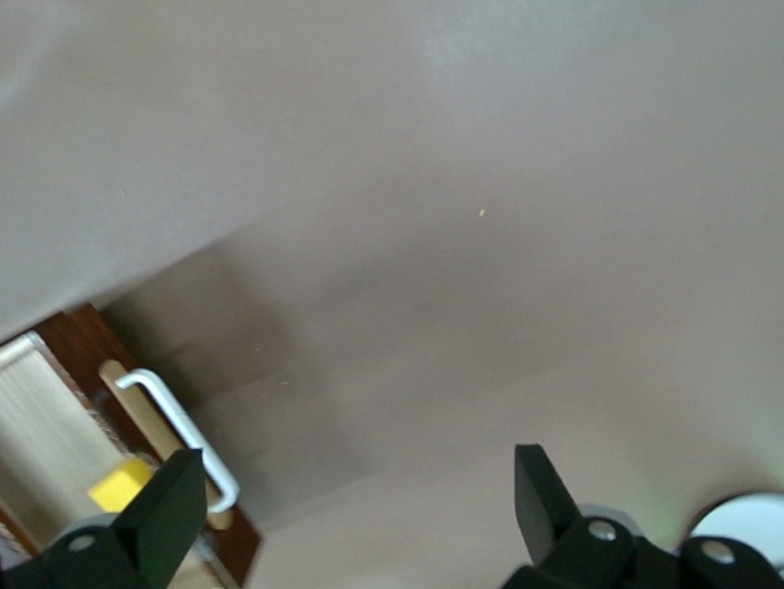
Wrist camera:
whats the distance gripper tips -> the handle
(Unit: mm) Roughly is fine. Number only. 405
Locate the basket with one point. Can't see any basket.
